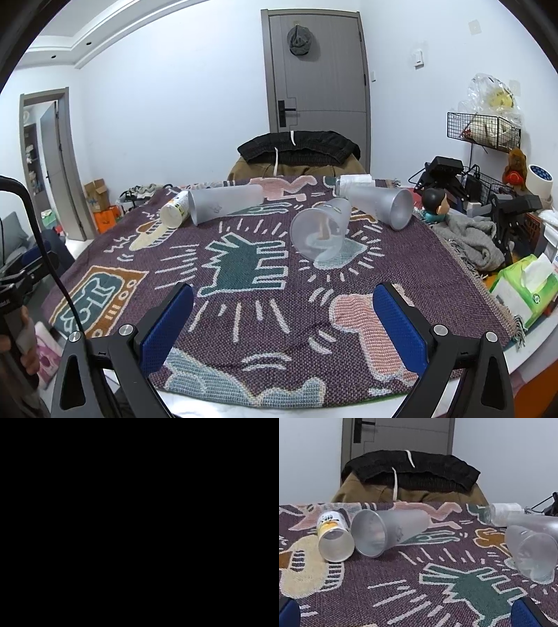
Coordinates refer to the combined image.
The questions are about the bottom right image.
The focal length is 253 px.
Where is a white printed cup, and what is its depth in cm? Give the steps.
Pixel: (334, 537)
Endpoints: (318, 542), (350, 531)
Size in pixels = √((350 − 318)² + (542 − 531)²) = 34 px
Real size ≈ 5.8 cm
Distance from the camera = focal length × real size / size in pixels = 253 × 5.8 / 34 = 43.2 cm
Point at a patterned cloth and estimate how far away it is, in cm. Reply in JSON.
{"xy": [402, 609], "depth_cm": 32.3}
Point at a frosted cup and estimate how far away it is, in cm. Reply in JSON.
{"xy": [390, 532], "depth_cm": 44.0}
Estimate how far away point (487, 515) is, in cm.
68.2
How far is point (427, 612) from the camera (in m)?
0.319
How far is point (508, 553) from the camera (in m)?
0.510
